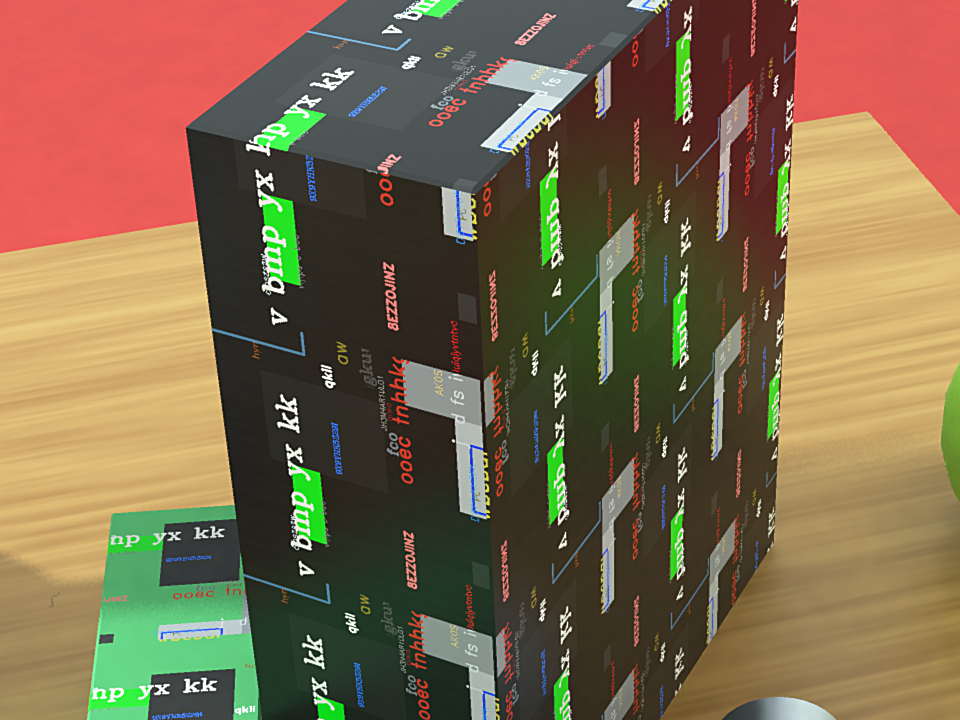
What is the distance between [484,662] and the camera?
1.522ft

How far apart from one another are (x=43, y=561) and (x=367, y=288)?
248 millimetres

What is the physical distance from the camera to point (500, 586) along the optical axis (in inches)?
17.86

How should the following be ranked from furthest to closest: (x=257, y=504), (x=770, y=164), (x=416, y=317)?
1. (x=770, y=164)
2. (x=257, y=504)
3. (x=416, y=317)

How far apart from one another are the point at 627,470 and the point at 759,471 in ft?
0.339

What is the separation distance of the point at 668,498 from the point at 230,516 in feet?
0.383

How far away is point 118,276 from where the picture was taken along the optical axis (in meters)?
0.763

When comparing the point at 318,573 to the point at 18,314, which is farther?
the point at 18,314

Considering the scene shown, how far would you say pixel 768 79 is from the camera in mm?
529

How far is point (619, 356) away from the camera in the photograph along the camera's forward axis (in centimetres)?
48.4

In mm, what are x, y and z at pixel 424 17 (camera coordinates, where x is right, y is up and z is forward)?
(-11, 71, 457)

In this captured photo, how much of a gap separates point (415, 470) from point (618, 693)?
0.121m

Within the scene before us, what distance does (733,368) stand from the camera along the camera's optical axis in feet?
1.831

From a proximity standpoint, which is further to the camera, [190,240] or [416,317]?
[190,240]

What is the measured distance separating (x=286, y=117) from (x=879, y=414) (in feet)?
1.010

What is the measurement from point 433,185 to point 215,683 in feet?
0.559

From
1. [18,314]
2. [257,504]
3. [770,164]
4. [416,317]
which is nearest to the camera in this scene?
[416,317]

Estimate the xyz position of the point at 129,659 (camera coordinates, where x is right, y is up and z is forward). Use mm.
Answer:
(-84, -72, 531)

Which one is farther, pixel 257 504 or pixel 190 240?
pixel 190 240

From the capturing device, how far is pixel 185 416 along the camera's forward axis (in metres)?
0.693

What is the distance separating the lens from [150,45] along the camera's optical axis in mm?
2501

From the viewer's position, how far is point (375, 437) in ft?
1.456

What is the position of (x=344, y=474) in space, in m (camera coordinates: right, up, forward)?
(-0.028, -0.023, 0.454)
